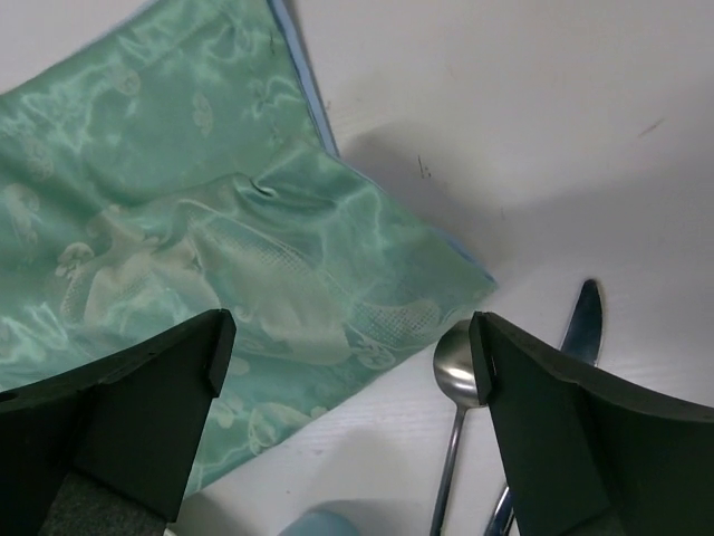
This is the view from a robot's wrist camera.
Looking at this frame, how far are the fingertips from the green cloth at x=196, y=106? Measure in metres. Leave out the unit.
0.227
